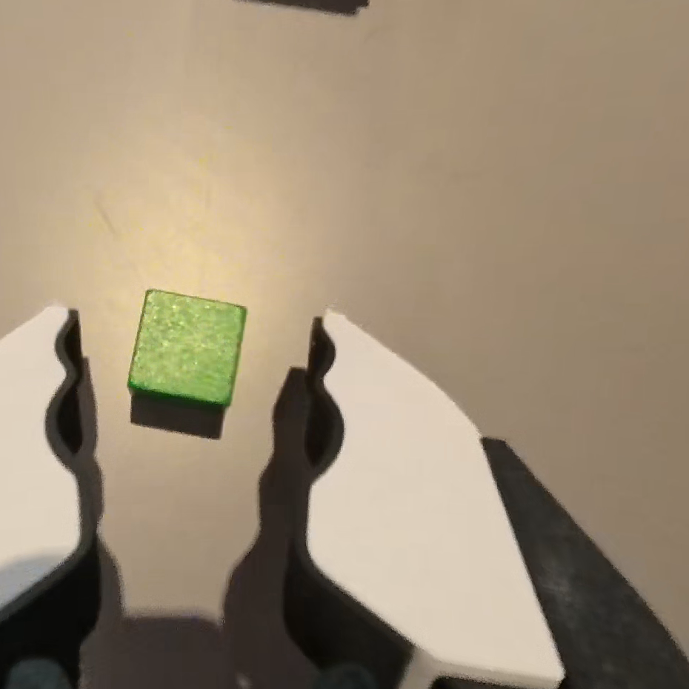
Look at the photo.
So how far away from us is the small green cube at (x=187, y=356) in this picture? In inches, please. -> I'd estimate 5.4 inches.
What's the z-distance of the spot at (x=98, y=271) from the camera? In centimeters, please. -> About 15.9 centimeters from the camera.
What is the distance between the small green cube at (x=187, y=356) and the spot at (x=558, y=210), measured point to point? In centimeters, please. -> I get 12.7 centimeters.
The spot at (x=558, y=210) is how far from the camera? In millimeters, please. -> Roughly 204 millimeters from the viewpoint.
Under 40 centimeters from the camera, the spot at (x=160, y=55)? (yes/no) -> yes
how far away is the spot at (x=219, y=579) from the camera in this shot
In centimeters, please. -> I'd say 15.4 centimeters.
